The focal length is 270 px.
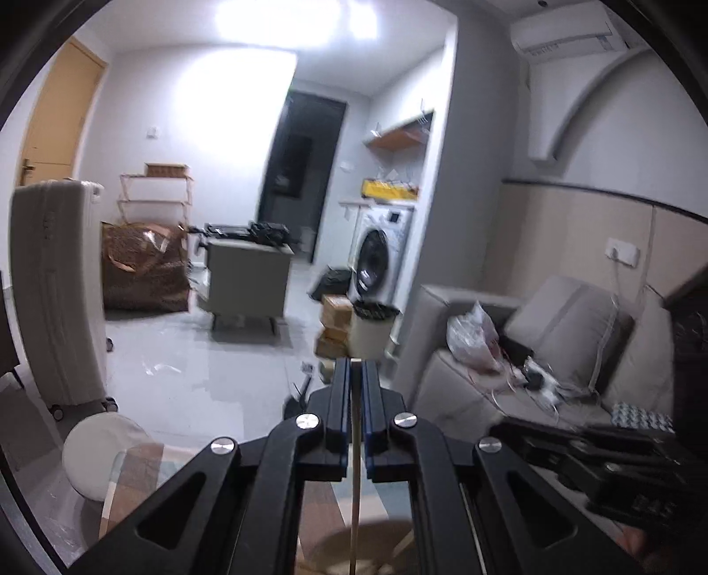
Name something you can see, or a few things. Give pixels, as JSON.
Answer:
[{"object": "round container", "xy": [367, 549]}, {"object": "thin wooden stick", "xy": [355, 464]}]

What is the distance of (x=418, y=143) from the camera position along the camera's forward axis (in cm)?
241.3

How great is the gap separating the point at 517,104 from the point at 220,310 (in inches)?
90.45

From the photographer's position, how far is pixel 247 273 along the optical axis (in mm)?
1322

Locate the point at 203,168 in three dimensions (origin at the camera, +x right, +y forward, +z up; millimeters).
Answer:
(-1332, 1934, 1179)

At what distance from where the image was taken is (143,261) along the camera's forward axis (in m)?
1.191

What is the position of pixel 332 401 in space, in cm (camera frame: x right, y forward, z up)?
(-0.8, 9.5, -3.7)

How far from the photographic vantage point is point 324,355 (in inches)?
54.86

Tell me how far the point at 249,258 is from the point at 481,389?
1178 millimetres

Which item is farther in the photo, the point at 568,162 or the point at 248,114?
the point at 248,114

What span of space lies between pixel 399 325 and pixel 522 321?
2.388 ft

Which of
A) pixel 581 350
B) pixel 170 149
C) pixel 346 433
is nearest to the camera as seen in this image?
pixel 346 433

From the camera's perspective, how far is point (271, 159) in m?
2.714

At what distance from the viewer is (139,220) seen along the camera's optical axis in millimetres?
1714

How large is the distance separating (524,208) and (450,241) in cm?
50.8

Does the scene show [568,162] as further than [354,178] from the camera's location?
No

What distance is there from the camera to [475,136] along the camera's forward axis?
4.227 ft

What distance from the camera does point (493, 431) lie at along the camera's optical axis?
0.433 ft
